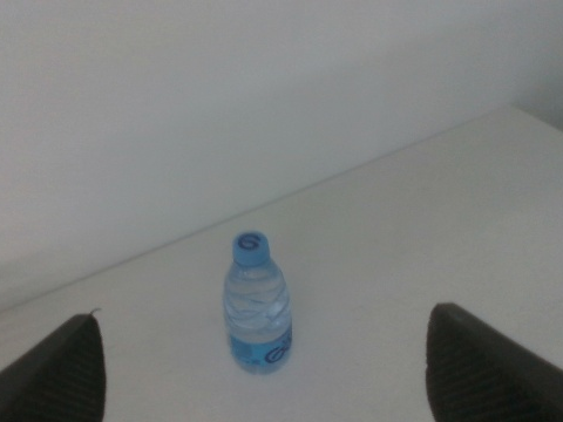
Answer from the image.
Find: distance between gripper tips and the bottle. Give it in m. Format: JSON Answer: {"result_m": 0.35}
